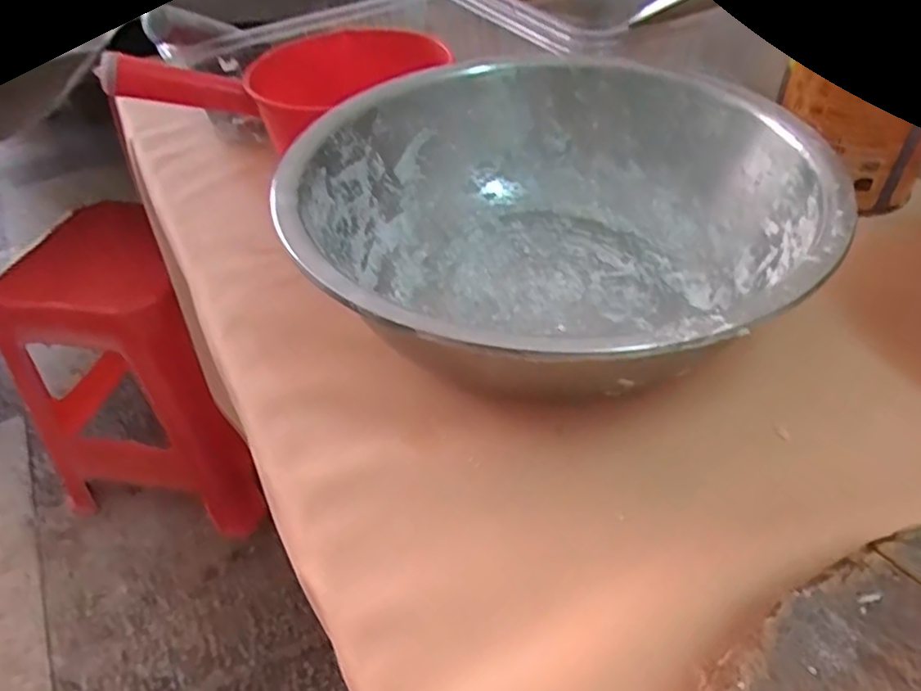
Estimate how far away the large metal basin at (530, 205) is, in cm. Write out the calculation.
Endpoints: (270, 216), (858, 216)
Real span ≈ 40.4 cm
Span in pixels = 858 − 270 = 588 px
Focal length ≈ 650 px
Depth = focal length × real span ÷ span in pixels = 650 × 40.4 ÷ 588 = 44.7 cm
